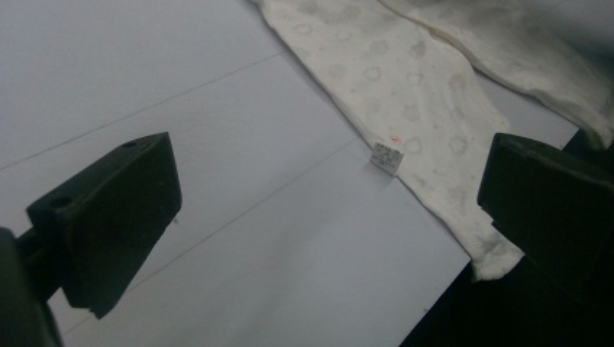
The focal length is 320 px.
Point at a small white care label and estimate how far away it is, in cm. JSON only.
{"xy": [387, 156], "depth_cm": 20.2}
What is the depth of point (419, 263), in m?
0.187
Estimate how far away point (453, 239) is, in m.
0.201
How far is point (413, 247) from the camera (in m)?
0.191
